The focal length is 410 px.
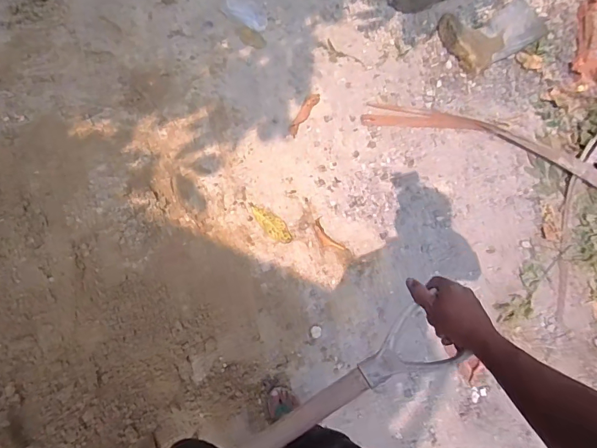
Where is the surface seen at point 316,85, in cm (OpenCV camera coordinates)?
(7.0, -55.6, 166.3)

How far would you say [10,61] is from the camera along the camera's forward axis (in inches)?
53.16

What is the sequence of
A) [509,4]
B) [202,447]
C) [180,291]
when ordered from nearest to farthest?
1. [202,447]
2. [180,291]
3. [509,4]

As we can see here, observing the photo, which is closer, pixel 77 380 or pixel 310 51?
pixel 77 380

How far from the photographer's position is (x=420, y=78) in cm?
168.0

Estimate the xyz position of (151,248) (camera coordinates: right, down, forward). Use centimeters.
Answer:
(-49.4, 8.2, 134.4)

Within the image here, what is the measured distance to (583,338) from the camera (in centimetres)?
150.6

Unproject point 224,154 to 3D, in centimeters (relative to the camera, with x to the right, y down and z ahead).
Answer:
(-28.0, -26.1, 152.6)

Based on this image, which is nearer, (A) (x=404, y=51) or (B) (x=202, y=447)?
(B) (x=202, y=447)

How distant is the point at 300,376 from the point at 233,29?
4.488 feet

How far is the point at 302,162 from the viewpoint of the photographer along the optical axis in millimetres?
1576

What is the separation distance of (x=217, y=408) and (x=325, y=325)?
0.44m

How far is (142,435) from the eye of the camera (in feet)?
3.88

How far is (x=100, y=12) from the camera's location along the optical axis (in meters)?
1.51

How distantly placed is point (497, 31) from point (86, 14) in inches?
62.02

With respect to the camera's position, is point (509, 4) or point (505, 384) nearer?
point (505, 384)

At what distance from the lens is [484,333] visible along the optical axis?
592 mm

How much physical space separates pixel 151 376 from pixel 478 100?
5.073 ft

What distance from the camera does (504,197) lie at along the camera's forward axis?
1539 mm

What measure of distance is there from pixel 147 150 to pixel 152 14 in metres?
0.59

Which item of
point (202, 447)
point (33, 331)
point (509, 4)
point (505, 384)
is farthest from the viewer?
point (509, 4)

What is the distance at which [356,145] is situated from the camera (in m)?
1.62

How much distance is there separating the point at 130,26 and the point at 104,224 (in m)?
0.81
